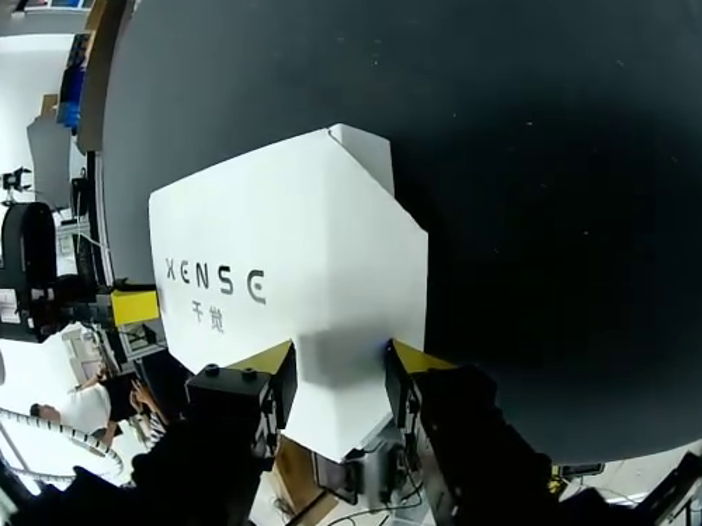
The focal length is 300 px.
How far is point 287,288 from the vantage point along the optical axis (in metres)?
0.12

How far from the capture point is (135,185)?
0.33 metres

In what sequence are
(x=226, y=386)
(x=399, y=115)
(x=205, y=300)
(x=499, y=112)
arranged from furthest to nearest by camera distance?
(x=205, y=300)
(x=399, y=115)
(x=499, y=112)
(x=226, y=386)

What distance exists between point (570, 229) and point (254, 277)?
5.23 inches

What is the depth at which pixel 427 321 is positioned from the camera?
5.16 inches

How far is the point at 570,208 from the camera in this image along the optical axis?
8.8cm

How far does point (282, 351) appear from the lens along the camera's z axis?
4.00 inches

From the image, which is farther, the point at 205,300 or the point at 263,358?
the point at 205,300

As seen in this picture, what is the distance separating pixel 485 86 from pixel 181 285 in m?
0.21

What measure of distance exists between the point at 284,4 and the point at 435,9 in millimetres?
111

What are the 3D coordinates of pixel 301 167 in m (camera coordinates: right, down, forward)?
(-0.018, -0.035, 0.104)

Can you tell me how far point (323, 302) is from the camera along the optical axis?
10.6 centimetres

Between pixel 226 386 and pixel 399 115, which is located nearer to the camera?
pixel 226 386

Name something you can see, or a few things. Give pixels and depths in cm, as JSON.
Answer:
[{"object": "box", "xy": [292, 284], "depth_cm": 11.3}]

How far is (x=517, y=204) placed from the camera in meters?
0.10

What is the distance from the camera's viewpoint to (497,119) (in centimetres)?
9.7

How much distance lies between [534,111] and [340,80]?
95 millimetres

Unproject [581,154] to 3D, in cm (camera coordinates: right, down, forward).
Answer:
(8.8, -3.8, 8.1)
